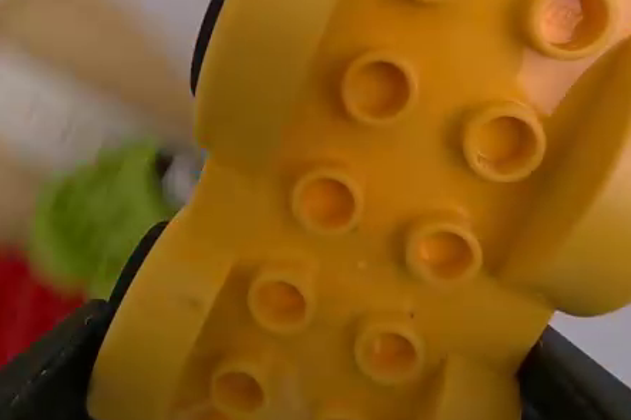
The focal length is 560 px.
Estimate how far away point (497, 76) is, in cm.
6.6
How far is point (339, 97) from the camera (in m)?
0.07
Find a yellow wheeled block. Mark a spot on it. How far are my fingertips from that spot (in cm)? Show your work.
Where the fingertips would meet: pixel (295, 332), depth ≈ 9.5 cm
Yellow wheeled block: pixel (466, 118), depth ≈ 6.7 cm
Ahead = object depth - fingertip depth = 6.7 - 9.5 = -2.8 cm
Right of the fingertips ≈ 2.0 cm
Down from the fingertips ≈ -3.6 cm
Distance = √(ahead² + right² + down²) = √((-2.8)² + 2.0² + (-3.6)²) = 5.0 cm
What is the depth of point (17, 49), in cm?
21.6
